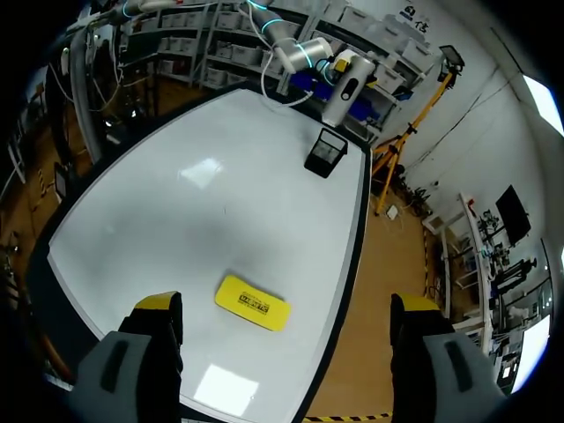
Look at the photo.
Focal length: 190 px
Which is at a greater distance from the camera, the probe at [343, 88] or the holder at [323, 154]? The holder, I'd say.
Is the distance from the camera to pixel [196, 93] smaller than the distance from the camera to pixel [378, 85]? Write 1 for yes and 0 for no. 0
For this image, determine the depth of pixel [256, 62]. Roughly 1.59 meters from the viewpoint.
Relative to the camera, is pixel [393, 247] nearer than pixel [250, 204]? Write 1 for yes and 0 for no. 0
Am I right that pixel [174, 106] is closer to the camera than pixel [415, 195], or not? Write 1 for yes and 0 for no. 1
